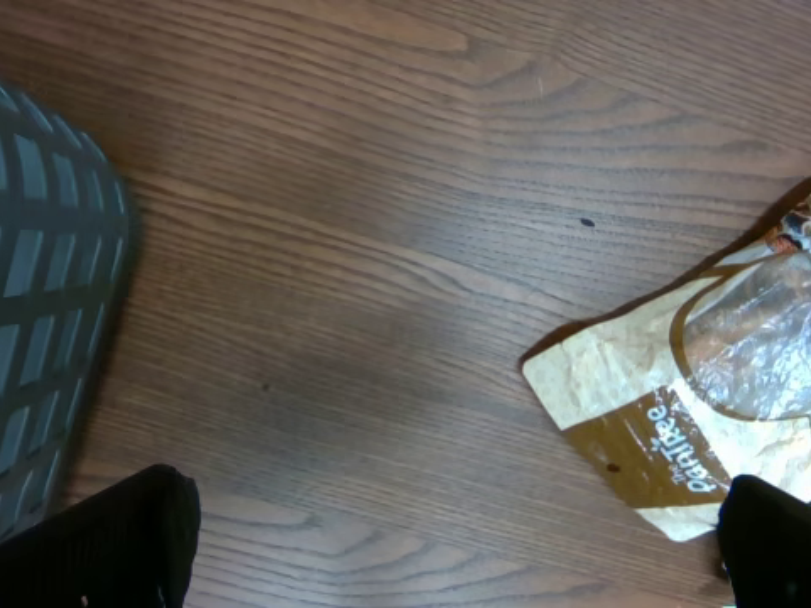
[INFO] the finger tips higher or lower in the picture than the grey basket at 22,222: lower
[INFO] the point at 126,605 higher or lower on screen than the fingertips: lower
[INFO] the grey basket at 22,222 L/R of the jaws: left
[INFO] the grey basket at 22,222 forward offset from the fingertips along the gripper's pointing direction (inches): 4.1
